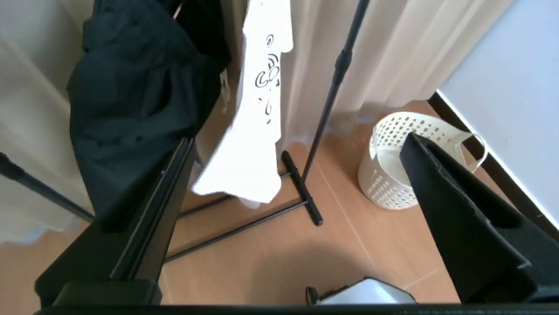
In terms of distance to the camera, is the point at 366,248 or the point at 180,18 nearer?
the point at 180,18

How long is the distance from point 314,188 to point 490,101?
3.118 feet

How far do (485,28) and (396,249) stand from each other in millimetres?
1031

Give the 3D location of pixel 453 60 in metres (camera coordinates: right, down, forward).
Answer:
(0.863, -0.472, 1.365)

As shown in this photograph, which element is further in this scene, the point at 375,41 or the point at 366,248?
the point at 366,248

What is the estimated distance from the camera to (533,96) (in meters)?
1.185

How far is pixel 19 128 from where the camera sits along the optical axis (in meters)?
0.698

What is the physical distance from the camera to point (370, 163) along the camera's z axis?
120.0cm

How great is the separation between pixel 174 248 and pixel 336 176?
32.63 inches

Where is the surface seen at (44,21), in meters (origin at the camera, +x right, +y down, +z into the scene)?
(-0.425, -0.250, 0.518)

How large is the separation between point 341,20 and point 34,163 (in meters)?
0.981

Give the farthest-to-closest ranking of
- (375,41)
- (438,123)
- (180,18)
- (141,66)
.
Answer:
(438,123) > (375,41) > (180,18) > (141,66)

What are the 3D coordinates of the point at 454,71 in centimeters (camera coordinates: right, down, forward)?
(93.5, -45.4, 147.3)

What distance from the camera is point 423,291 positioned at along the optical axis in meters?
1.190

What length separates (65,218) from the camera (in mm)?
1174

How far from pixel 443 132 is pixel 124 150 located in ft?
4.165

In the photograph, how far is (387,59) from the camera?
3.423 ft

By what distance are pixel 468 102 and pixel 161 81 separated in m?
1.594

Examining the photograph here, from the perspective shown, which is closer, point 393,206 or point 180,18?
point 180,18

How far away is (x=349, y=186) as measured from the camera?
140.6cm

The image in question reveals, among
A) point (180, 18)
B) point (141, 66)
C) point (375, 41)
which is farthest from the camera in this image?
point (375, 41)

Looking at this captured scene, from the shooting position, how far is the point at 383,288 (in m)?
0.972

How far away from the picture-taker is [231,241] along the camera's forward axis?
124.8cm
